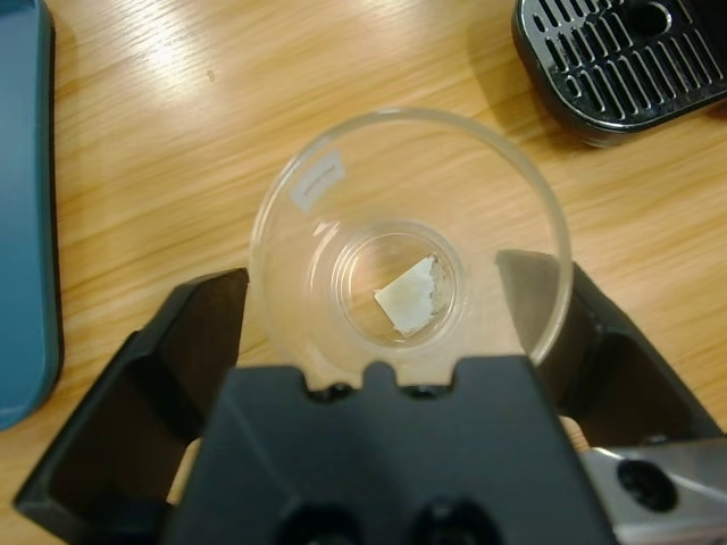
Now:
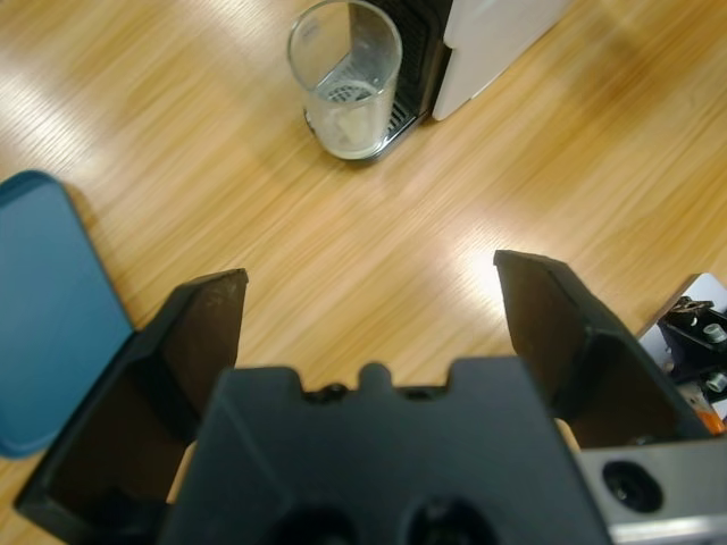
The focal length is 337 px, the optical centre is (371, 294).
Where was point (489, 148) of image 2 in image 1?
out of view
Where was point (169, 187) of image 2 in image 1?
[211, 71]
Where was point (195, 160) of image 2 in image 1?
[273, 38]
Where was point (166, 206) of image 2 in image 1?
[193, 101]
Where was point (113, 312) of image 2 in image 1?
[38, 256]
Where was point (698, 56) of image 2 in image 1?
out of view
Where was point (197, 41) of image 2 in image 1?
out of view
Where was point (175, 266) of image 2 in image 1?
[168, 212]
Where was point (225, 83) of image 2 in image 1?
out of view
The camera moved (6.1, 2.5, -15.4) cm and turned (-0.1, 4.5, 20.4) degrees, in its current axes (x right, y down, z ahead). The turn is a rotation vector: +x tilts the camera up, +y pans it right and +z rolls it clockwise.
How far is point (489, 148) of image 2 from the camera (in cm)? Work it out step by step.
Same point in image 1: out of view, so can't triangulate
Estimated depth ≈ 31.9 cm
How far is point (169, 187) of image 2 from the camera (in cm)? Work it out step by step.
Same point in image 1: (211, 71)
Lens distortion: small
Without the rotation = (211, 71) rotated by (0.1, -4.5, -20.4) degrees = (105, 137)
Shift in x = 105 - 169 = -64 px
Pixels from centre = 105 - 371 = -266 px
Depth = (focal length × move right - pixels from centre × move ahead) / shift = (337 × 6.1 - (-266) × (-15.4)) / (-64) = (2055.7 - 4096.4) / (-64) = -2040.7 / (-64) = 31.9 cm
